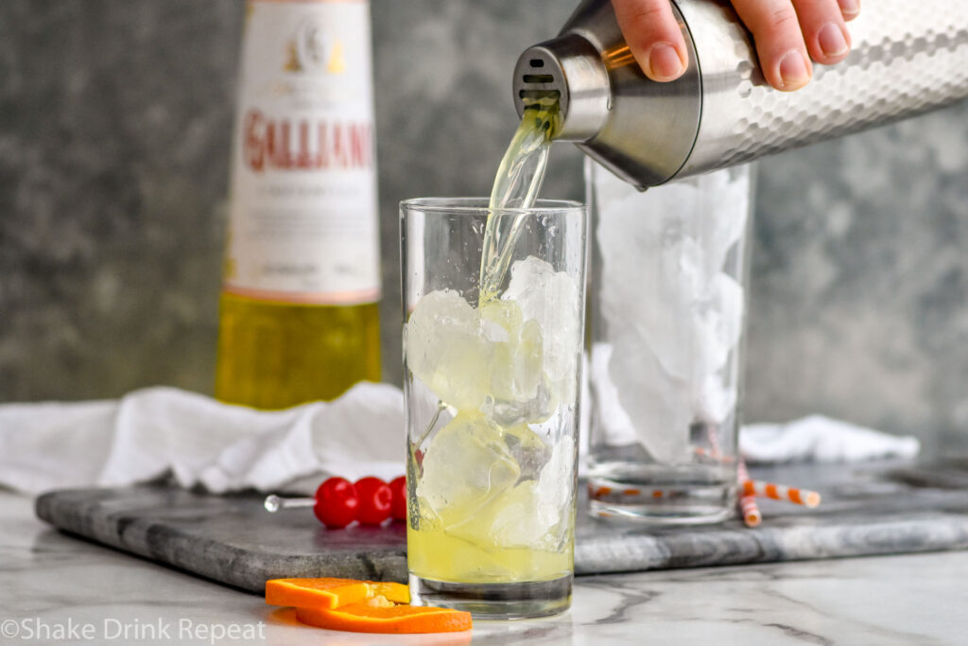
Find the true width of the striped paper straw seen at (780, 492). Use millimeters. A rough figure will do. Return JSON.
=> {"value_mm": 6}
Please give distance of the orange slice seen at (386, 618) from the glass rim seen at (483, 205). Use millimeters. A rough figure will do. Return JSON.
=> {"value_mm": 147}
Sanity check: how long is the glass rim seen at (483, 205) really (millimeters)? A rough figure will do. Return JSON.
=> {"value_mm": 63}
Need the closer of the striped paper straw seen at (780, 492) and the orange slice seen at (386, 618) to the camera. Return JSON.
=> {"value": "orange slice"}
